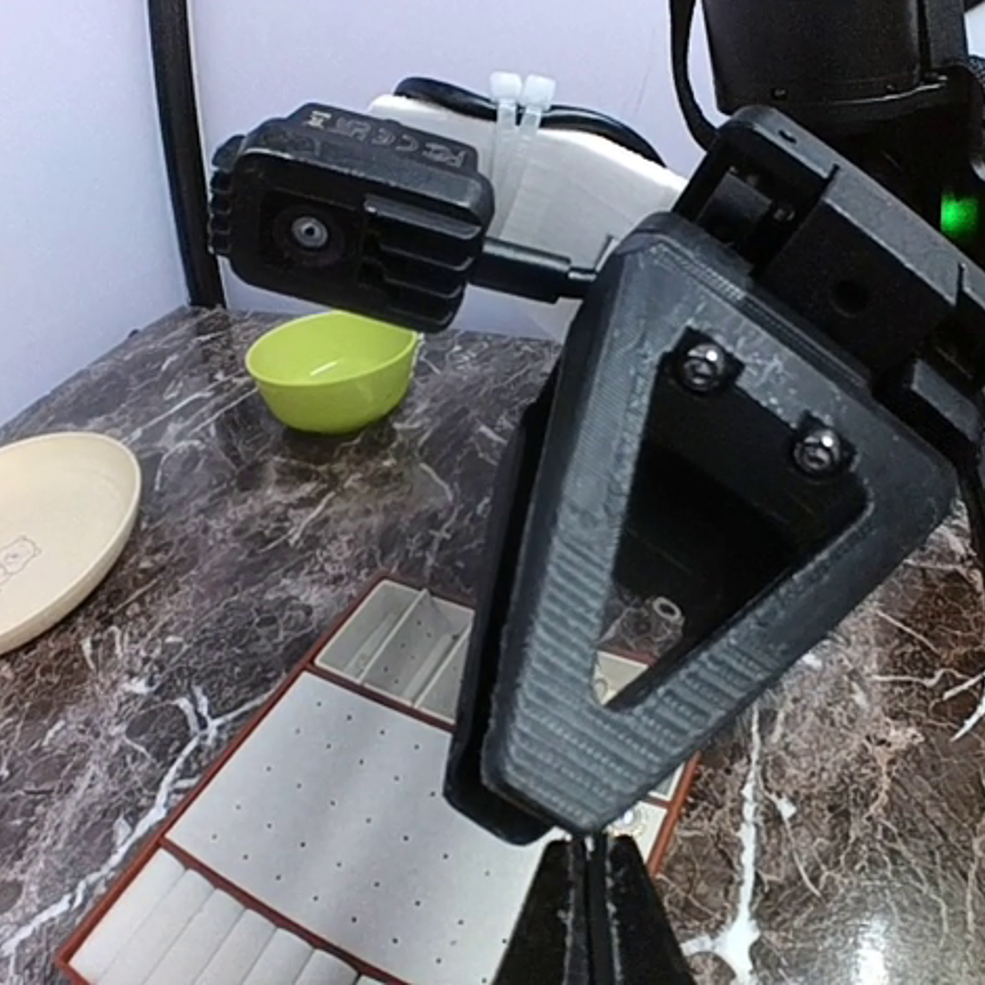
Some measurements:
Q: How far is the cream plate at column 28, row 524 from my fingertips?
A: 42.3 cm
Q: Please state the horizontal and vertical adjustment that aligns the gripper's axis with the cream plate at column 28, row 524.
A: left by 33.7 cm; down by 7.7 cm
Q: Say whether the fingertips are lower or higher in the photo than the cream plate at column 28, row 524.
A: lower
